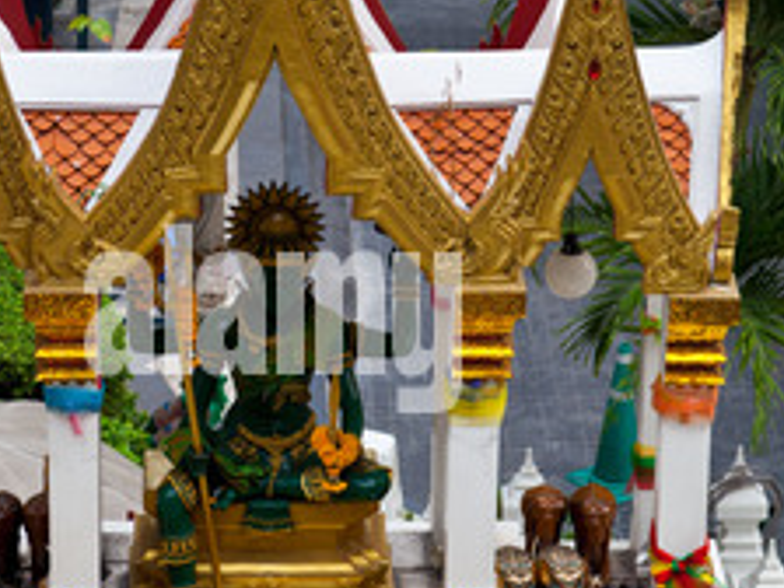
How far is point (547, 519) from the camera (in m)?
16.33
